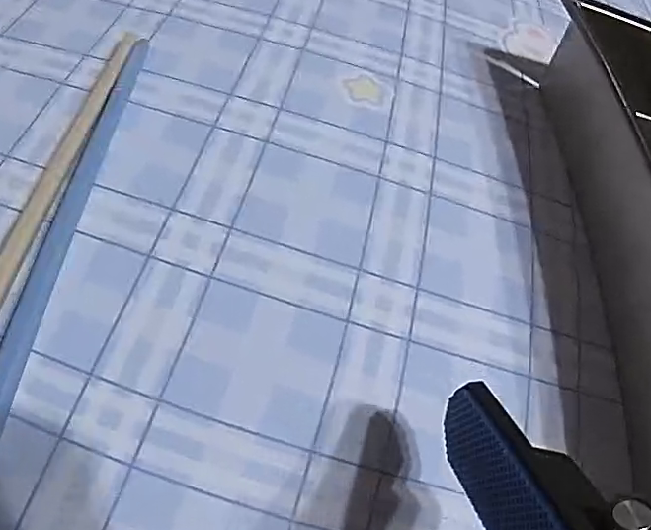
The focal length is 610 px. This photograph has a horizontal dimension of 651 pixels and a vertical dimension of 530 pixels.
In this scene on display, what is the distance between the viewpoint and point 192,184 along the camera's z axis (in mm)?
161

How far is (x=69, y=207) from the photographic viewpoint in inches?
5.80

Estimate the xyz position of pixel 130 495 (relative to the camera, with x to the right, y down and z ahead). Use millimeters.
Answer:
(-38, 48, 113)

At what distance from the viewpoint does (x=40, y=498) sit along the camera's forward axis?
0.107 metres

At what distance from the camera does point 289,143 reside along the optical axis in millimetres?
178

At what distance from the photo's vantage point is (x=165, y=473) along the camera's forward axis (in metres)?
0.118

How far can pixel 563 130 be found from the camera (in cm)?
20.6

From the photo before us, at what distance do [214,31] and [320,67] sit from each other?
0.132 ft

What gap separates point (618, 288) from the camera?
164 mm

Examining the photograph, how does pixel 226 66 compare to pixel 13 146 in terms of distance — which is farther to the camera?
pixel 226 66

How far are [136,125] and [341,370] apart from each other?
92 millimetres

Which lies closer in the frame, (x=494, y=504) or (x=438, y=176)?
(x=494, y=504)

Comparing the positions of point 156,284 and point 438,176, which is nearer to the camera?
point 156,284

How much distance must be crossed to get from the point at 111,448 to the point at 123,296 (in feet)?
0.123

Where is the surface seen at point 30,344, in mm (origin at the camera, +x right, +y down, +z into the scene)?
(-65, 19, 125)

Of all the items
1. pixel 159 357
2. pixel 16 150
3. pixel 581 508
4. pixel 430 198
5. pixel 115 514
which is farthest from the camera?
pixel 430 198

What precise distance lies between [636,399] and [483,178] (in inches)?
3.28

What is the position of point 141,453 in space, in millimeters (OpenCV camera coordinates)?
(-37, 40, 119)

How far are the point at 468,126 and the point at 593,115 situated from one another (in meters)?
0.044

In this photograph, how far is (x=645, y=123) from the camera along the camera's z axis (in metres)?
0.236

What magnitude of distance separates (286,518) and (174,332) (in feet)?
0.162

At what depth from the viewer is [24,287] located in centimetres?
13.2

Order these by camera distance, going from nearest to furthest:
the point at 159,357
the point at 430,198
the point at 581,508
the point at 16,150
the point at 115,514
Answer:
the point at 581,508, the point at 115,514, the point at 159,357, the point at 16,150, the point at 430,198
